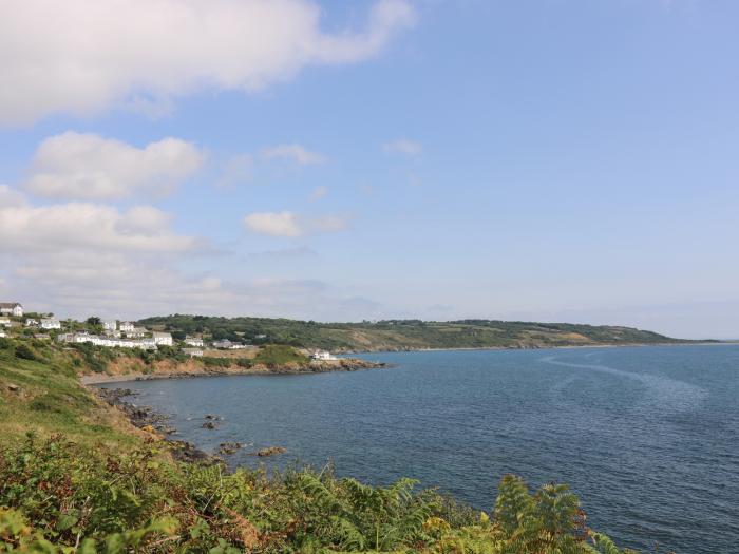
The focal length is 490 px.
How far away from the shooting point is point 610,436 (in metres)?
55.8

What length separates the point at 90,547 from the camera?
4047 millimetres

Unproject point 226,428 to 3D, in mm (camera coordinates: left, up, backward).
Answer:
(19364, -20579, -65688)

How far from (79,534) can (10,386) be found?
162 ft

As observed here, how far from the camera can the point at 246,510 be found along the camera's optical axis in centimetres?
962

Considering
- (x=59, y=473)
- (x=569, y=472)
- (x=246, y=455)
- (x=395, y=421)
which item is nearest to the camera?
(x=59, y=473)

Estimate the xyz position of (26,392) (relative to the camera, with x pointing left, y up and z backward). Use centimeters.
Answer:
(3312, -1112, -4691)

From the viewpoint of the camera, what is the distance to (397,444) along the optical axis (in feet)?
173

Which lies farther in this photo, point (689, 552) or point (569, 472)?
point (569, 472)

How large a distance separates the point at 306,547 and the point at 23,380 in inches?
2354

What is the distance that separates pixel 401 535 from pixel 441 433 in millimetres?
51534

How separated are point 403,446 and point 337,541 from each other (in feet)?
146

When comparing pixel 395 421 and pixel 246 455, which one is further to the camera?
pixel 395 421

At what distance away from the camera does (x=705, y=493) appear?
121 ft

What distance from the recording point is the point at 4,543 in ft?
17.8

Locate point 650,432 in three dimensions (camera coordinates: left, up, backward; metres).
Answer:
(-33.48, -18.47, -57.75)

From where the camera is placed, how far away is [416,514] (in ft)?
34.9

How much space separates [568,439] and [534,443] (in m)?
4.98

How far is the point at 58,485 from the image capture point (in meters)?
8.35

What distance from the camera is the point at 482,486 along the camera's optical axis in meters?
38.3

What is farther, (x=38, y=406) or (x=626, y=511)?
(x=38, y=406)

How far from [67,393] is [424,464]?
40717 millimetres

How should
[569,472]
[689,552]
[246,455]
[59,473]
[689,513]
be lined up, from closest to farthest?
[59,473]
[689,552]
[689,513]
[569,472]
[246,455]
